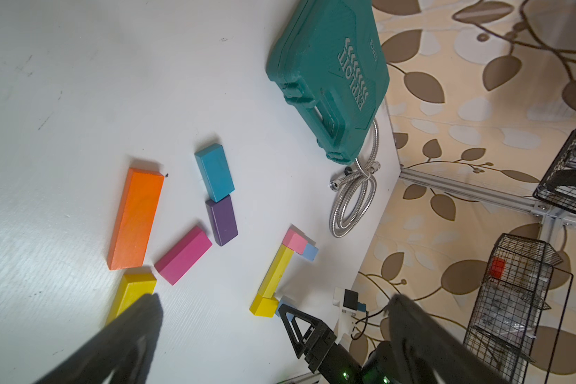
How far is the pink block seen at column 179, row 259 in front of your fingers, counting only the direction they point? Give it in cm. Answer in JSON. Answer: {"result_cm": 13.3}
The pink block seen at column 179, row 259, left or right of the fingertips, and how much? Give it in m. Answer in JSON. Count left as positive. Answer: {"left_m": 0.109}
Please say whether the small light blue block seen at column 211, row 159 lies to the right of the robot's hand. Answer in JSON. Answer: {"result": false}
